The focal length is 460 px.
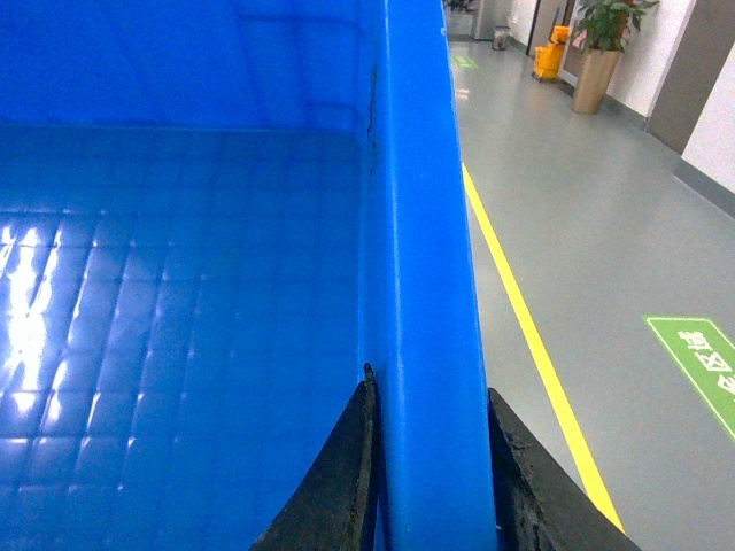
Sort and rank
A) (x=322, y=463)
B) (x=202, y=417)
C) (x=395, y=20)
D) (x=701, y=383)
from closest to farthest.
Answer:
(x=322, y=463) < (x=395, y=20) < (x=202, y=417) < (x=701, y=383)

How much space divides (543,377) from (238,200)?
1.499 meters

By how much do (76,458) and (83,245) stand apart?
11.2 cm

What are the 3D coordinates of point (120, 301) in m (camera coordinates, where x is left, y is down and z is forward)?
(0.132, 0.008, 0.238)

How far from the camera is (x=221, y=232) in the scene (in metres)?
0.254

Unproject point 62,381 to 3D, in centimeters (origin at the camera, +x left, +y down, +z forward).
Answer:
(15.0, 4.6, 22.0)

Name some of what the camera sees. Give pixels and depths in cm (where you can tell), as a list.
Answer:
- potted plant (603, 47)
- green floor marking (701, 357): 167.4 cm

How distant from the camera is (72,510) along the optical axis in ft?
0.647

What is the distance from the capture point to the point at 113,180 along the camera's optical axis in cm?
26.6

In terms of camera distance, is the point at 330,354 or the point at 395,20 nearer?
the point at 395,20

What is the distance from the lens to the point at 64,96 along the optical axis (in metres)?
0.264

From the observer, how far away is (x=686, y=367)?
5.338 feet

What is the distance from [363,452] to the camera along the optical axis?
0.237 feet

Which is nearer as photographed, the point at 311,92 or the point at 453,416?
the point at 453,416

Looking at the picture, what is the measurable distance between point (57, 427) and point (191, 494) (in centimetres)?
7.1

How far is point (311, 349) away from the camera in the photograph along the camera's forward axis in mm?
231

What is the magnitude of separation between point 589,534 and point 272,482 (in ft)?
0.554

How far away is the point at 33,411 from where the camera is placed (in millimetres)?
214
